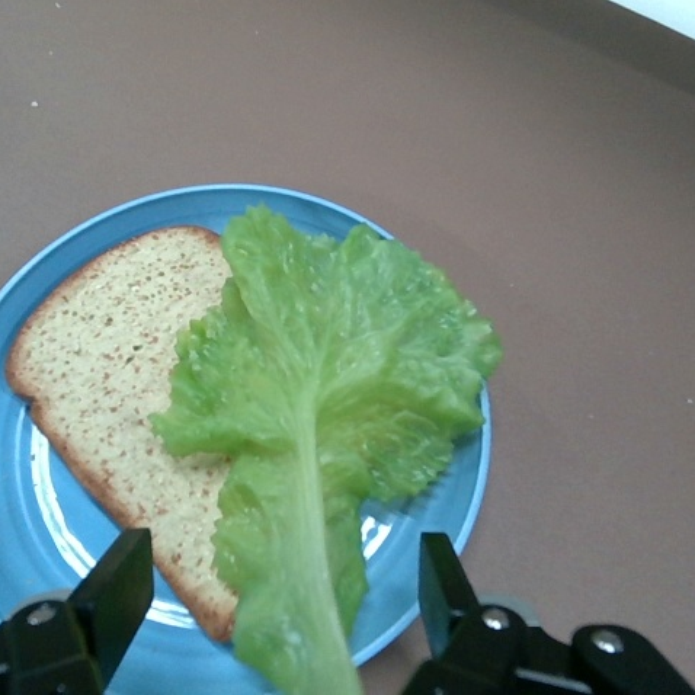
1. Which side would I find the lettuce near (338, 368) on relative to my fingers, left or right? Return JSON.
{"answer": "right"}
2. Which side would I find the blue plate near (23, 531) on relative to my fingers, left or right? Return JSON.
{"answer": "left"}
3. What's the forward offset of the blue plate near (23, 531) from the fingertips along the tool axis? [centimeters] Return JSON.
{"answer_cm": 2.9}
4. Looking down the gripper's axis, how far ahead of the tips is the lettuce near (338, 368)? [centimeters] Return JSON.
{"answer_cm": 3.2}
